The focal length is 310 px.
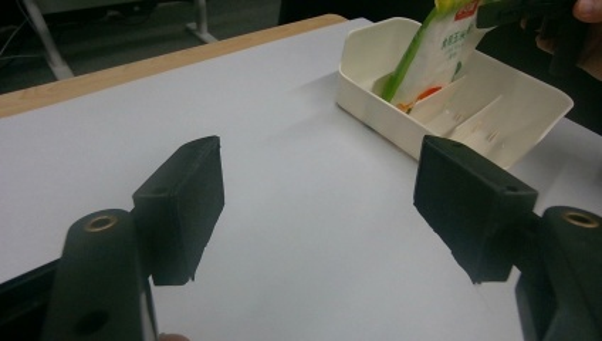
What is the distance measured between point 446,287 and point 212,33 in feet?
6.726

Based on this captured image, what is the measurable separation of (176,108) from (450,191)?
348 mm

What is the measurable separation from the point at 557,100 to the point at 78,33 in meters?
2.162

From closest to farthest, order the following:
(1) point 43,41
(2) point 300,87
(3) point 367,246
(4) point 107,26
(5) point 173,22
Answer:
(3) point 367,246
(2) point 300,87
(1) point 43,41
(4) point 107,26
(5) point 173,22

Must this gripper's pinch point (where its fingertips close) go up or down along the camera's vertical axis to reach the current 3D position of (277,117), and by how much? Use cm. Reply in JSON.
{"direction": "up", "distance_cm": 6.2}

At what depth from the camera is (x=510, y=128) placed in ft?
1.270

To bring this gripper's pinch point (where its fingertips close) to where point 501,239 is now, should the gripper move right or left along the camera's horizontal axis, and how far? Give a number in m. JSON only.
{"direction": "right", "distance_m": 0.046}

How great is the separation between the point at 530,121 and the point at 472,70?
0.304 feet

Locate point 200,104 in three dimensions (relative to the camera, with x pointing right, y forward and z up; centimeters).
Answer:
(-12.4, 38.1, 8.2)

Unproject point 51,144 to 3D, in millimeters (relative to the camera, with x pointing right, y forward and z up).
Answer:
(-248, 304, 26)

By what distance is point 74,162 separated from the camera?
0.961ft

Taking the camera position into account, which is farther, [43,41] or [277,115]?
[43,41]

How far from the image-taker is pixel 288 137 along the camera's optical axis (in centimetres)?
36.5

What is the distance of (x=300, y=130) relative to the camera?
37.6cm

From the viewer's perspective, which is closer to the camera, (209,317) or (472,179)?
(472,179)

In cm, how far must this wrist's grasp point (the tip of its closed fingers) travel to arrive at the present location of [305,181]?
21.4

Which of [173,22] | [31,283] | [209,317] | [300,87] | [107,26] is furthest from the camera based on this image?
[173,22]

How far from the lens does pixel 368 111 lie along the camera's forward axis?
37.5 centimetres

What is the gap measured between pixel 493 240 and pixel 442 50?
31.1 cm

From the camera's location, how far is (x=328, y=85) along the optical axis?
455 mm

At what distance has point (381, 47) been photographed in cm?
43.7

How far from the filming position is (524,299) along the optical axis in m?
0.072

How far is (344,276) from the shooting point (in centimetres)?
25.6

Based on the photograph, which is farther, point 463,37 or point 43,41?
point 43,41

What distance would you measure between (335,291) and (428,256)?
0.097 metres

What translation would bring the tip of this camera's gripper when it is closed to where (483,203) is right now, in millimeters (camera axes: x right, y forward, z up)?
(42, -29, -13)

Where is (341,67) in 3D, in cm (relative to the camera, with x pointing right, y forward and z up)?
(5.1, 39.1, 13.1)
